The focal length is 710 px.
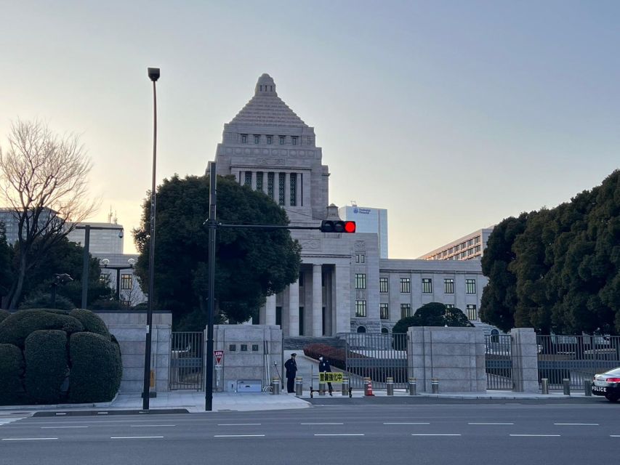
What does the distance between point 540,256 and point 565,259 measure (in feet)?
19.6

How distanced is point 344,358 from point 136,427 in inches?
1089

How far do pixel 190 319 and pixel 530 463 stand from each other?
4084 centimetres

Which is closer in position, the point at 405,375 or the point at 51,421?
the point at 51,421

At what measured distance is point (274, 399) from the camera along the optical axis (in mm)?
27062

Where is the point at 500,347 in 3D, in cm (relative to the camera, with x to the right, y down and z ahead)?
(843, 510, 3158)

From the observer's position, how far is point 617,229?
46.1 metres

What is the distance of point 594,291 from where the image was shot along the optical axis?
48354 mm

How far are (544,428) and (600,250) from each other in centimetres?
3420

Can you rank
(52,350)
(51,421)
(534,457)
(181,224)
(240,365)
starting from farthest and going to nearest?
(181,224) > (240,365) > (52,350) > (51,421) > (534,457)

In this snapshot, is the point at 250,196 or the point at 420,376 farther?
the point at 250,196

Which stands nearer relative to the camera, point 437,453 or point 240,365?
point 437,453

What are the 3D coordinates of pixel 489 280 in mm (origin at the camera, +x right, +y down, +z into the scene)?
(15966, 4299, 63446)

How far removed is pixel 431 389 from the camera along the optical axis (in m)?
30.5

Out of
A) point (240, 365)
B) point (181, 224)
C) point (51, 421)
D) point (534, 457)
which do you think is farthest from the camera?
point (181, 224)

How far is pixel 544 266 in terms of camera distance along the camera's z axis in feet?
186

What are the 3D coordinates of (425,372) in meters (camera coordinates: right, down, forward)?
(5.00, 6.06, 30.89)

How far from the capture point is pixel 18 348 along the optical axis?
24979 millimetres

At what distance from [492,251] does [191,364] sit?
128ft

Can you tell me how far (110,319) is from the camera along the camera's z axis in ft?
108

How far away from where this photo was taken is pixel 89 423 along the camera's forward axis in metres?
17.8

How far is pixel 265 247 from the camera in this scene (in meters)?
53.2

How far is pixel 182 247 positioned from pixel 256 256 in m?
5.56
